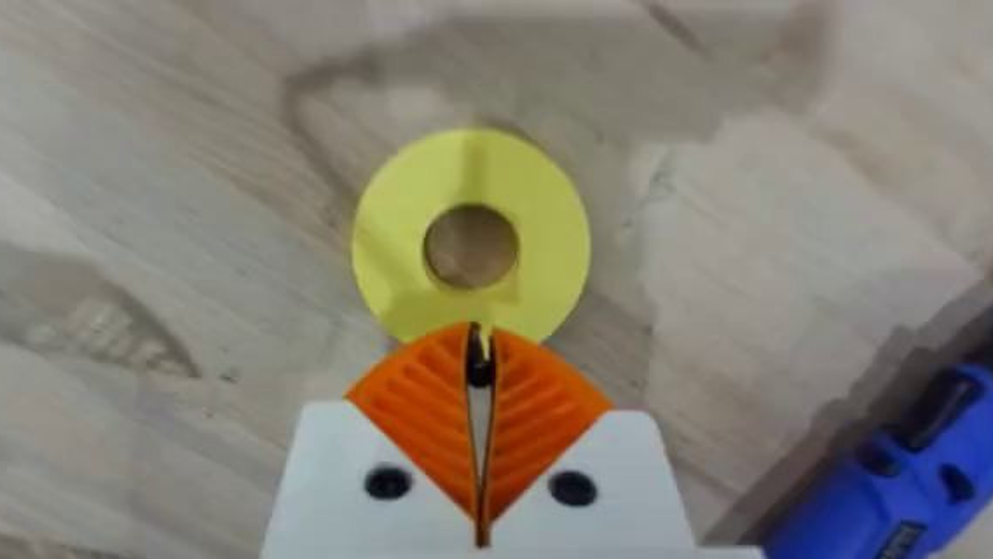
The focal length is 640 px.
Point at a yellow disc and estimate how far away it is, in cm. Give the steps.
Position in the image: (466, 166)
Edge pixels: (353, 236), (586, 233)
Span in the image = √((586 − 353)² + (236 − 233)²) = 233 px
True span ≈ 8.4 cm
Distance = focal length × true span / span in the image = 640 × 8.4 / 233 = 23.1 cm
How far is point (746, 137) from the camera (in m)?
0.234
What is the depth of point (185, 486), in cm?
28.6
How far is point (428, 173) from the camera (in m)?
0.223
